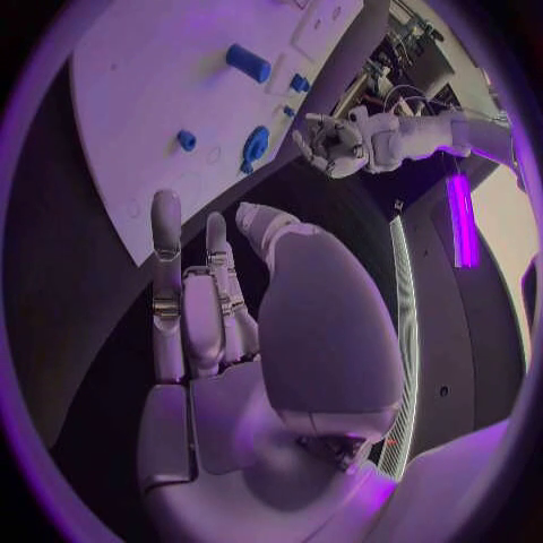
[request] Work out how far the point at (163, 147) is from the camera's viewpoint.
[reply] 9.9 centimeters
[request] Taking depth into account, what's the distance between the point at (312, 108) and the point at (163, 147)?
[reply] 43.7 centimeters
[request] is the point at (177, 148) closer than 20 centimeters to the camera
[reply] yes
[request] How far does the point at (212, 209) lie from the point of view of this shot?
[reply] 31.4 centimeters
